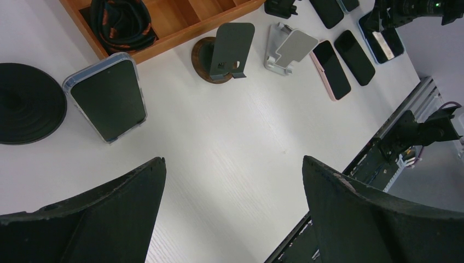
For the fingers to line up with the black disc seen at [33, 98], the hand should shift 10.9 inches left.
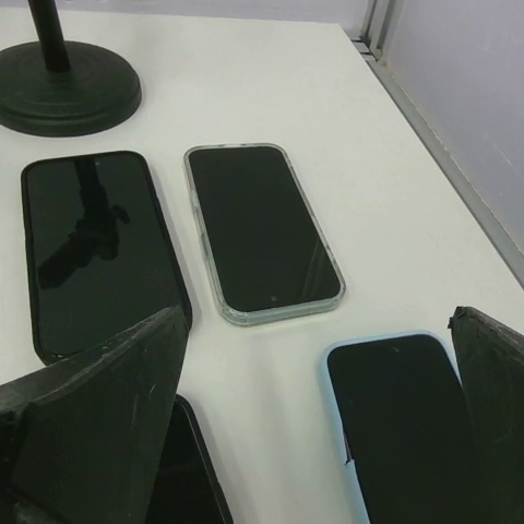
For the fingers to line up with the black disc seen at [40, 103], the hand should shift 7.8 inches left.
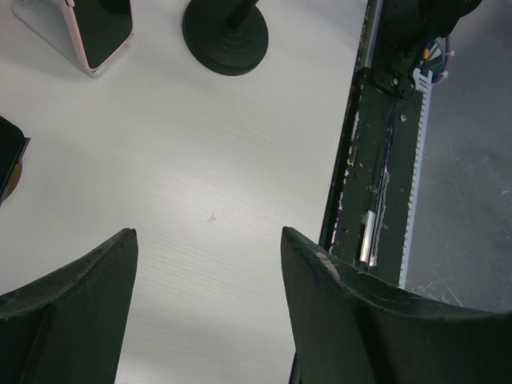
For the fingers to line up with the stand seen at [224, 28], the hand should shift 0.8 inches right.
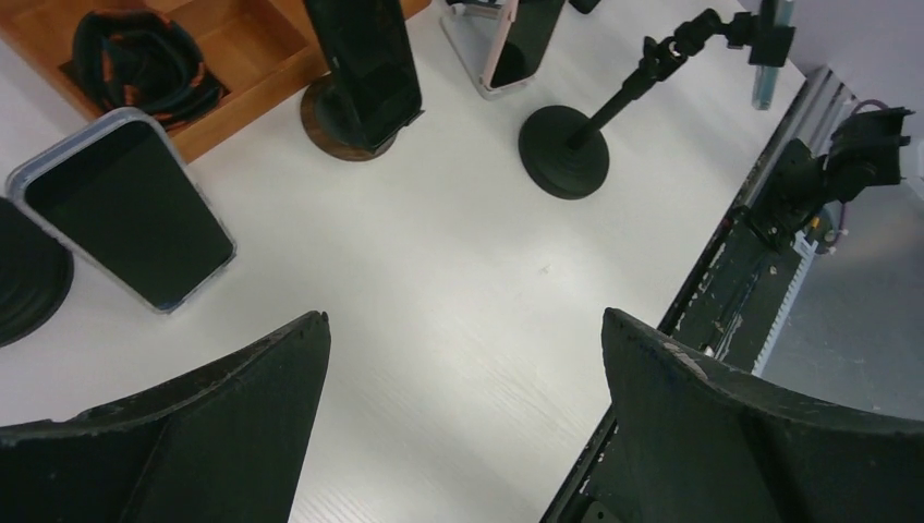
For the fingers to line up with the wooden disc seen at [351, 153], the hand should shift 4.2 inches left.
